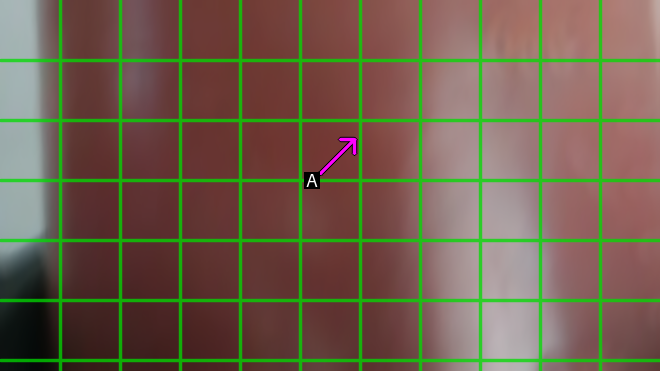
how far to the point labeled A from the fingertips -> Approximately 6 cm.
